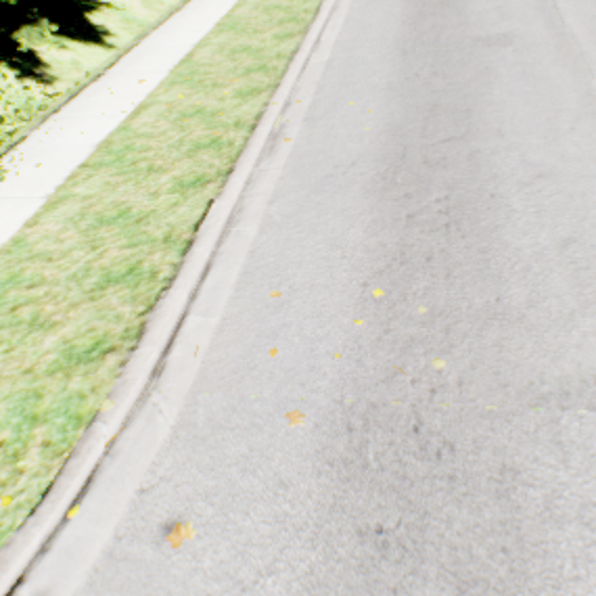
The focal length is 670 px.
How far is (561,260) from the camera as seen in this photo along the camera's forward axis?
582 cm

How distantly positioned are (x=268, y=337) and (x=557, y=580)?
2.66 meters

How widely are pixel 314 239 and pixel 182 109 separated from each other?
378cm

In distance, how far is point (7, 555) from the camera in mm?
4146

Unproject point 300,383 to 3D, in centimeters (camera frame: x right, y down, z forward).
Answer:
(3, 59, 506)

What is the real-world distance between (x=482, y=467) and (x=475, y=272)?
2007mm

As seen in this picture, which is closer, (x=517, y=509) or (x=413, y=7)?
(x=517, y=509)

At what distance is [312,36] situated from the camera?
37.0 feet

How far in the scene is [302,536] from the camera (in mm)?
4115

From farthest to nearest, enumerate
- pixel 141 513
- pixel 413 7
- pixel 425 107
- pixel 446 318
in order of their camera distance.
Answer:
pixel 413 7
pixel 425 107
pixel 446 318
pixel 141 513

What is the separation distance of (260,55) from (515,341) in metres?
7.46

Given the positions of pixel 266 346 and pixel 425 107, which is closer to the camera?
pixel 266 346

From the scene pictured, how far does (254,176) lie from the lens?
766 cm

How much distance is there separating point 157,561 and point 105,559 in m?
0.31

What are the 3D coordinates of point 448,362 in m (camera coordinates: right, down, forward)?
(1.13, 0.45, 5.04)

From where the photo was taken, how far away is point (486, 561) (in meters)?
3.87

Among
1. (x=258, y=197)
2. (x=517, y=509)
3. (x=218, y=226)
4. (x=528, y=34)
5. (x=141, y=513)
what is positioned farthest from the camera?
(x=528, y=34)

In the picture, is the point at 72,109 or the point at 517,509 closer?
the point at 517,509

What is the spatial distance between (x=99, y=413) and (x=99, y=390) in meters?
0.23

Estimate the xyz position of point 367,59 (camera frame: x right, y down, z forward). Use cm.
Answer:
(113, -391, 1042)

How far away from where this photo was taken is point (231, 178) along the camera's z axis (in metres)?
7.42

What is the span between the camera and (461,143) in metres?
7.77

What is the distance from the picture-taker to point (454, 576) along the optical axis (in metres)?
3.83
